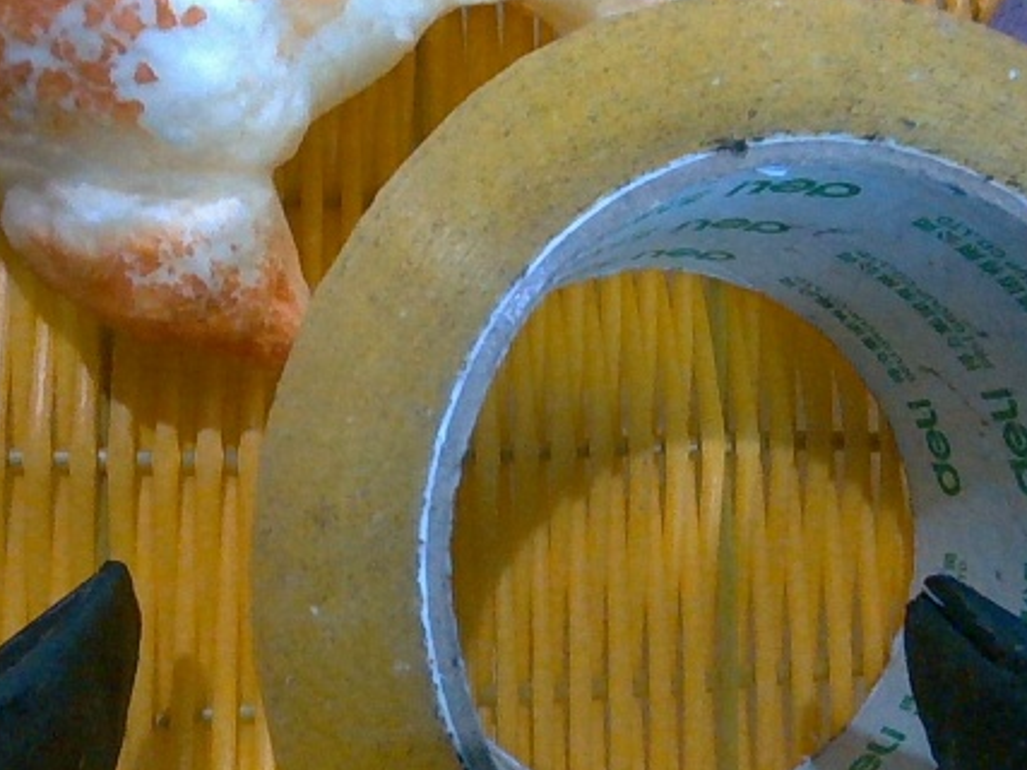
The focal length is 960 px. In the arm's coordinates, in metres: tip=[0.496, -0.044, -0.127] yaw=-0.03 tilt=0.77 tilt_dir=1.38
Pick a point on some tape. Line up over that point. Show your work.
Tape: pixel (982, 220)
Where the gripper would land: (453, 609)
Offset right in the image ≈ 0.042 m
Offset up in the image ≈ 0.037 m
Image right, in the arm's axes = (cos(yaw), sin(yaw)) = (cos(-0.03), sin(-0.03)) = (1.000, -0.030)
Image up, in the arm's axes = (-sin(yaw), cos(yaw)) = (0.030, 1.000)
Move = offset right × image right + offset up × image up = 0.042 × (1.000, -0.030) + 0.037 × (0.030, 1.000) = (0.043, 0.036) m
New position = tip + move = (0.496, -0.044) + (0.043, 0.036) = (0.539, -0.008) m
Distance to move = √(0.043² + 0.036²) = 0.056 m
Lined up before moving (within 0.02 m)? 0.056 ≥ 0.02, so no
